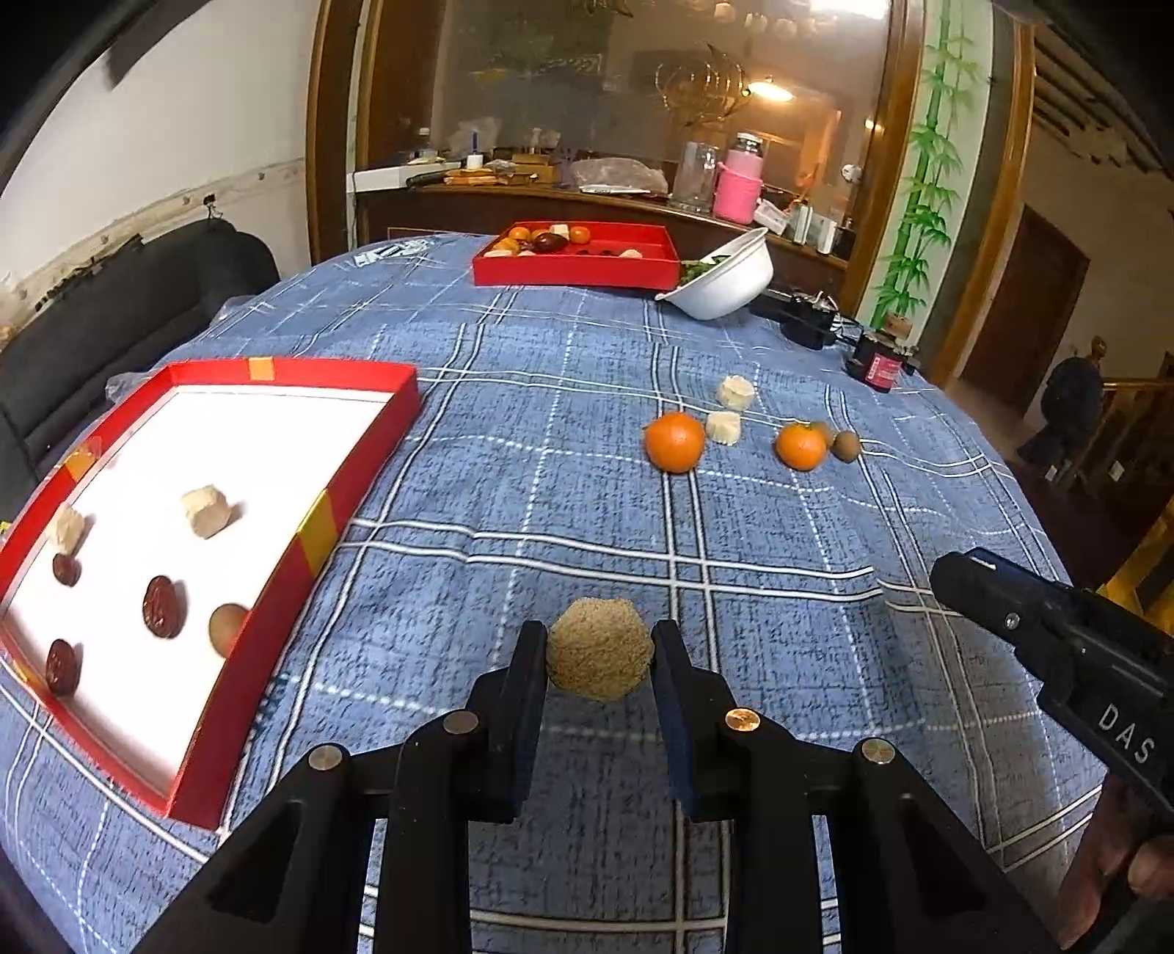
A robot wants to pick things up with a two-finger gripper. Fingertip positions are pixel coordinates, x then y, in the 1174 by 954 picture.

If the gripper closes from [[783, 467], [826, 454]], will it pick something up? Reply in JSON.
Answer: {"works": true}

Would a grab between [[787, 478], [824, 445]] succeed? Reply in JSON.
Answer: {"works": false, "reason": "blocked"}

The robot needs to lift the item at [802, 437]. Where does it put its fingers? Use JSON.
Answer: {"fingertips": [[746, 438], [845, 467]]}

